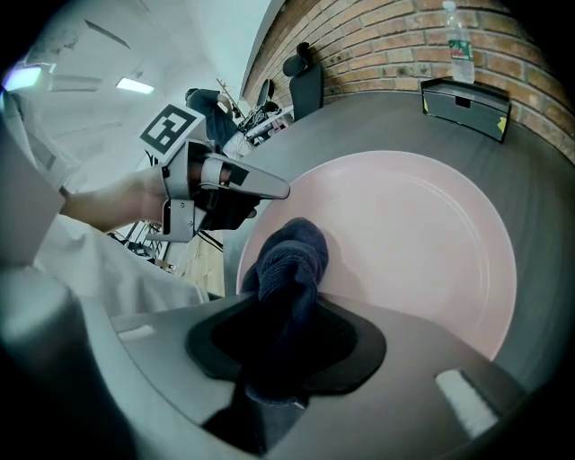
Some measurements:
From where the picture was taken, the plate seen at [413, 234] is about 10 cm away.
The distance from the camera to the cloth seen at [292, 256] is 9 cm.
The camera is separated from pixel [390, 292] by 9 cm.
Pixel [403, 200] appears at a camera distance of 12 cm.
The depth of pixel [174, 266] is 186 cm.
Pixel [236, 126] sits 111 cm from the camera.
